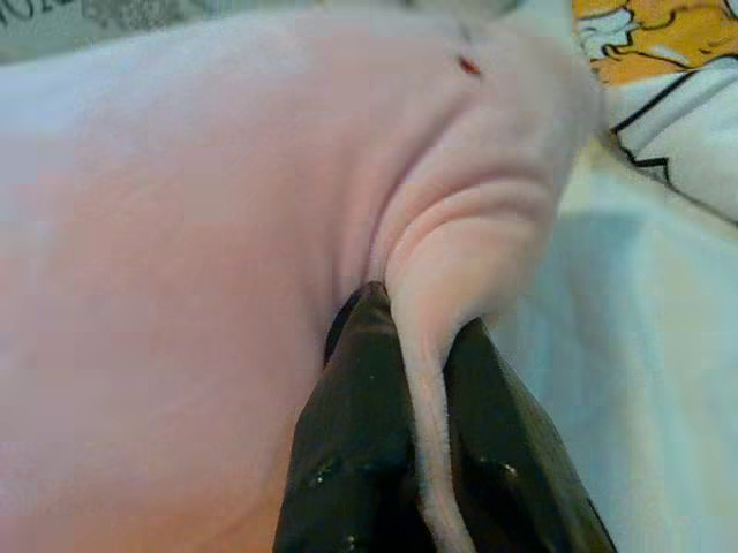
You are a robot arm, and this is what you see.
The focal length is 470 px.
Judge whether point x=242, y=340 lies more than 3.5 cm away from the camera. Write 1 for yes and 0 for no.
1
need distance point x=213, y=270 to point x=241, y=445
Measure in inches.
1.3 in
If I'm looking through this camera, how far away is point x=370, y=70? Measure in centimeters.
11.9 cm
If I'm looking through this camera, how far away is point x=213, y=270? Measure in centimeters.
9.0 cm
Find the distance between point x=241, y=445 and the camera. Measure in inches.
3.1 in
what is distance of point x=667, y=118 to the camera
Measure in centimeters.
30.0 cm
